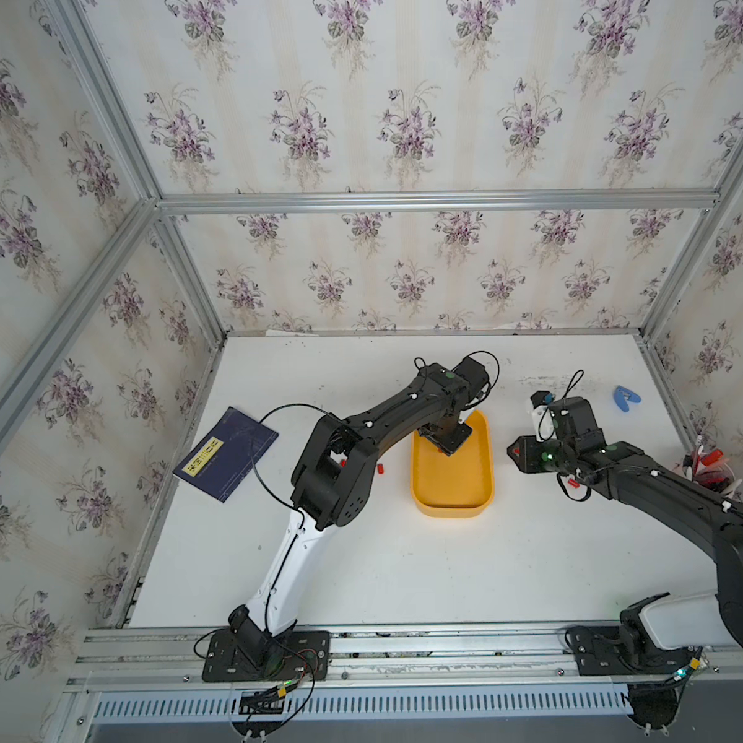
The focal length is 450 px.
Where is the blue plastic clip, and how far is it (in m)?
(620, 393), 1.085 m
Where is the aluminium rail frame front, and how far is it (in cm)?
(514, 683), 72.7 cm
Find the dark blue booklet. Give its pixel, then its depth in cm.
(217, 464), 95.9 cm
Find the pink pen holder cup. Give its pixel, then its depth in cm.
(713, 470), 86.1 cm
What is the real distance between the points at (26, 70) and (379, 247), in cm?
65.6
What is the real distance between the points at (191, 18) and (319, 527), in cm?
83.5
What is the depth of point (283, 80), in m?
0.818
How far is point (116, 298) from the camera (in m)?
0.868
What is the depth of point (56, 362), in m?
0.667
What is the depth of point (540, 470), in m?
0.808
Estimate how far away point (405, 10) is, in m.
0.745
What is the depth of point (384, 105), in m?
0.852
